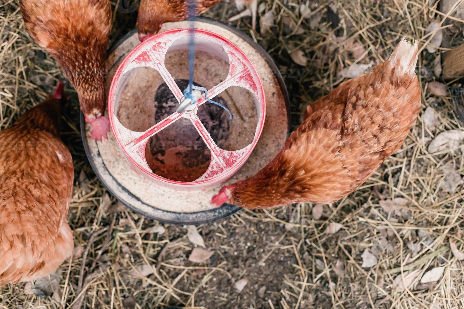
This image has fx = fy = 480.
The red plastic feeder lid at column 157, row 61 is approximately 24.0 cm in width.
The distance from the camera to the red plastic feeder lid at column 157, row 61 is 71.7 cm.
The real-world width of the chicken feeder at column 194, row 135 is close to 35.0 cm.
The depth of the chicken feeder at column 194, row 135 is 80.6 cm.
